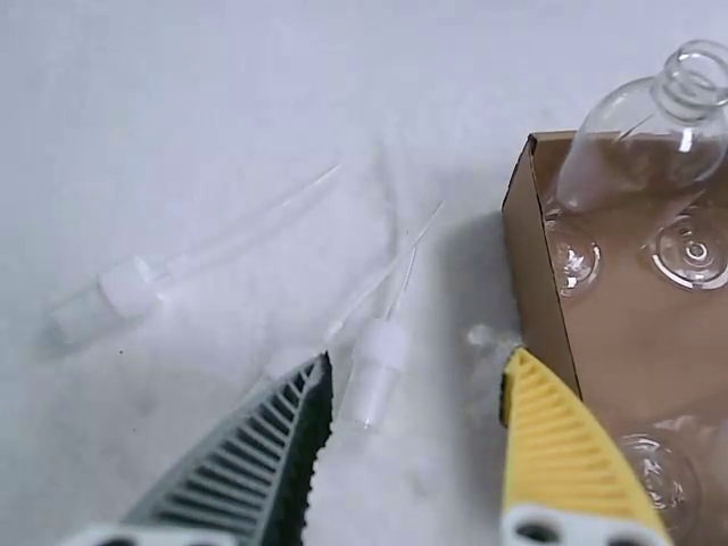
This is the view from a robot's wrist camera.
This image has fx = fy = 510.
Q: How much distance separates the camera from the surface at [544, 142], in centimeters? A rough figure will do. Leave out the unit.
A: 20
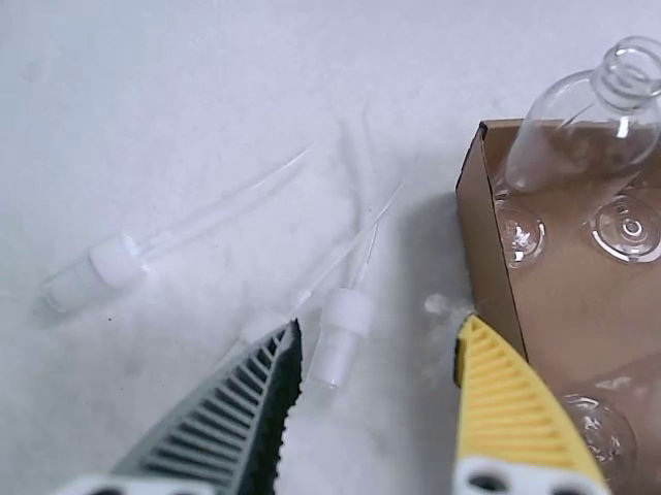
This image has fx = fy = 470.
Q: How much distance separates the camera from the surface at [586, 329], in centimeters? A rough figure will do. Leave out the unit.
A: 21
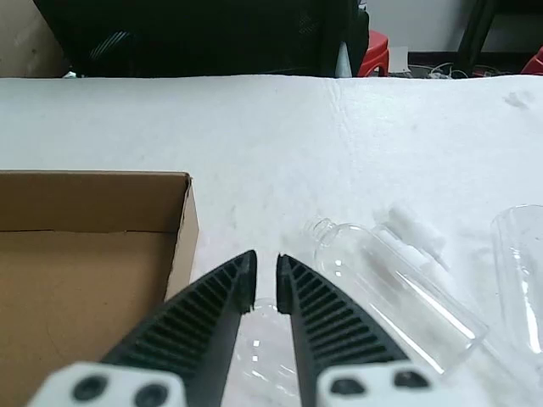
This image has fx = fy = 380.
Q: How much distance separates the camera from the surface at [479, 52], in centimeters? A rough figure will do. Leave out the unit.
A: 211
